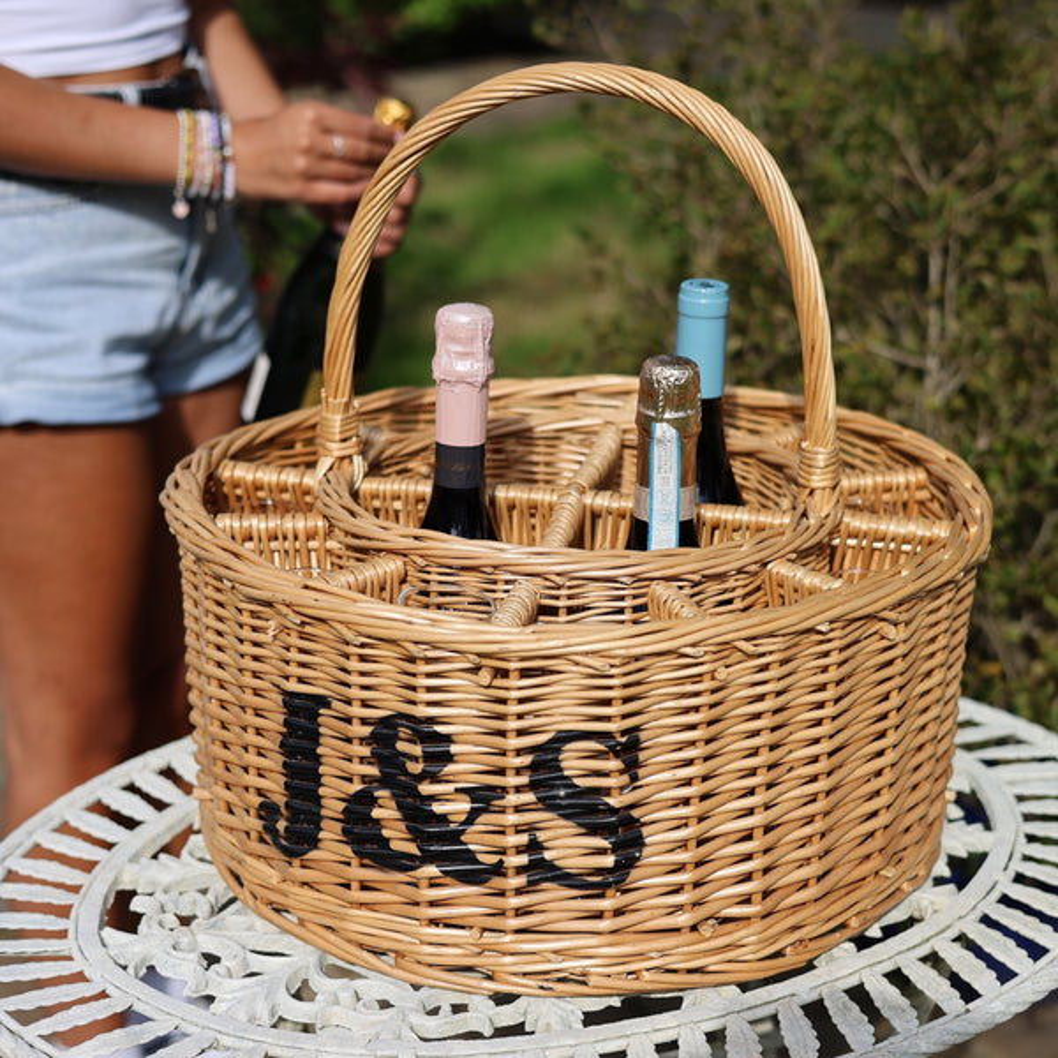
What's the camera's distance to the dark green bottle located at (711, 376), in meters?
~1.391m
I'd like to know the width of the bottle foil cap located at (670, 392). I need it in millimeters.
~35mm
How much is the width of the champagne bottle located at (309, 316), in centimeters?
~8.2cm
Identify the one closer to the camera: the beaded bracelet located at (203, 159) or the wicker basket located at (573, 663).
the wicker basket
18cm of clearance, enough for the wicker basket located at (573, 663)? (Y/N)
N
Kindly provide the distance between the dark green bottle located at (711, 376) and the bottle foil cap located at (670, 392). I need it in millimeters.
~102mm
